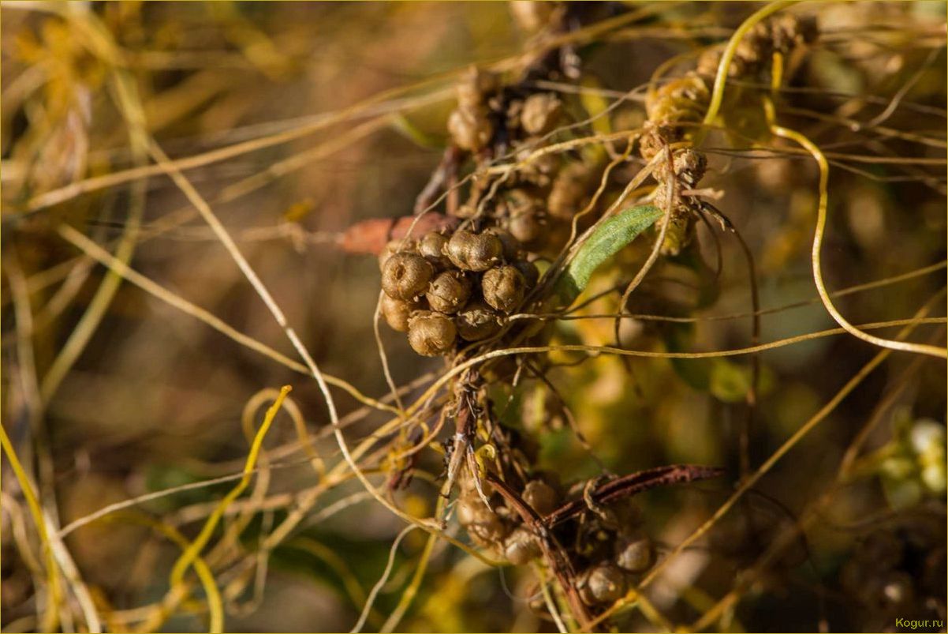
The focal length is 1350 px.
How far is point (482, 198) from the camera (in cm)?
8.2
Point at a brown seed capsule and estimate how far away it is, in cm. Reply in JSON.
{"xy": [474, 250], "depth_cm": 7.2}
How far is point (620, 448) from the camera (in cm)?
9.9
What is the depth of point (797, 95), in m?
0.093
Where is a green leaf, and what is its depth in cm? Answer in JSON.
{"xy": [604, 247], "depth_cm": 7.3}
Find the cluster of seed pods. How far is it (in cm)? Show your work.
Location: (582, 536)
Endpoints: (457, 502), (652, 563)
Apparent size = √((652 − 457)² + (563 − 502)²) = 204 px
Real size ≈ 1.2 cm
Distance = focal length × real size / apparent size = 1350 × 1.2 / 204 = 7.9 cm
